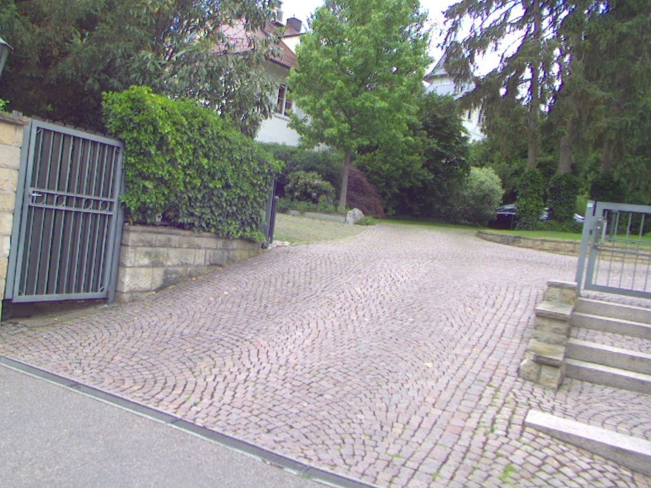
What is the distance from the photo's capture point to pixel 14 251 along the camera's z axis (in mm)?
5328

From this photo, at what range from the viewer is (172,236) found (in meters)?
7.41

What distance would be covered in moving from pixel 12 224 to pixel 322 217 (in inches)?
564

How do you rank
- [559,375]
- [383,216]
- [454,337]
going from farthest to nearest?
[383,216]
[454,337]
[559,375]

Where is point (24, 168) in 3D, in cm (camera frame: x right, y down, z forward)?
(-297, -73, 534)

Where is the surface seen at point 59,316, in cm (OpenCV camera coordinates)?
(-293, 78, 601)

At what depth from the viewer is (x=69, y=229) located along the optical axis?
5988 mm

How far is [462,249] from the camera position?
13051mm

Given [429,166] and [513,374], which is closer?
[513,374]

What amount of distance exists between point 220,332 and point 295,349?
2.85ft

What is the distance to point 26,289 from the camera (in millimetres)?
5597

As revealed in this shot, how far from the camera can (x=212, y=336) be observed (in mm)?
5835

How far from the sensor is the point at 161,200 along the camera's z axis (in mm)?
6994

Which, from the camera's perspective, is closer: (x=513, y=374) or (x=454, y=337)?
(x=513, y=374)

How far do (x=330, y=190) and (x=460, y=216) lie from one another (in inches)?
416

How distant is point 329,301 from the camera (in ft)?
24.0

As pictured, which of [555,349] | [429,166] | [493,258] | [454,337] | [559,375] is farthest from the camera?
[429,166]

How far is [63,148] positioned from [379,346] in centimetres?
385

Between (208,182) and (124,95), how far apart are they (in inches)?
65.5

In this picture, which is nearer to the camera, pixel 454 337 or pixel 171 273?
pixel 454 337

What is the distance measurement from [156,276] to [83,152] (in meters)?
1.85

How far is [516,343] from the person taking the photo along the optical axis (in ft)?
20.9

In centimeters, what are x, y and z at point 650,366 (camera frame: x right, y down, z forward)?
(310, 115, 617)
